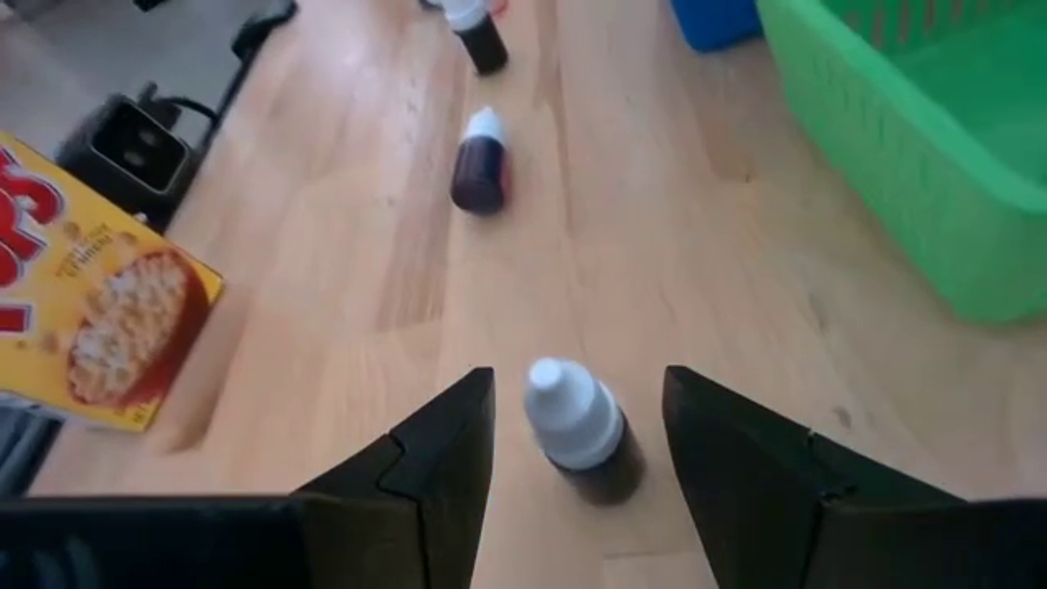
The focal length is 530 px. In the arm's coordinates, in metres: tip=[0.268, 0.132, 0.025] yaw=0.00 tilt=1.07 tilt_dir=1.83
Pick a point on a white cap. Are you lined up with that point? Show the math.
White cap: pixel (576, 429)
Spot straight below the gripper: (577, 390)
Gap right in the image: about 0.001 m
Gap up in the image: about -0.011 m
Image right, in the arm's axes = (cos(yaw), sin(yaw)) = (cos(0.00), sin(0.00)) = (1.000, 0.000)
Image up, in the arm's axes = (-sin(yaw), cos(yaw)) = (0.000, 1.000)
Move = gap right * image right + gap up * image up = 0.001 * (1.000, 0.000) + (-0.011) * (0.000, 1.000) = (0.001, -0.011) m
New position = tip + move = (0.268, 0.132) + (0.001, -0.011) = (0.269, 0.121) m
Distance to move = sqrt(0.001^2 + (-0.011)^2) = 0.011 m
Lined up (within 0.02 m)? 0.011 < 0.02, so yes
